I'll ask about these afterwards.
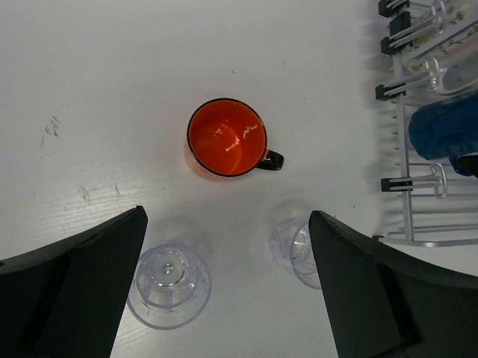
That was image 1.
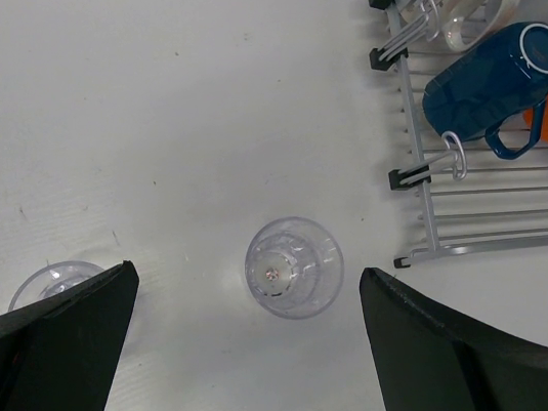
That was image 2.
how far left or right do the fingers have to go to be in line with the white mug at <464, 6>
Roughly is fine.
208 millimetres right
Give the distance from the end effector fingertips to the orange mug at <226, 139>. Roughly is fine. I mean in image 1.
263 millimetres
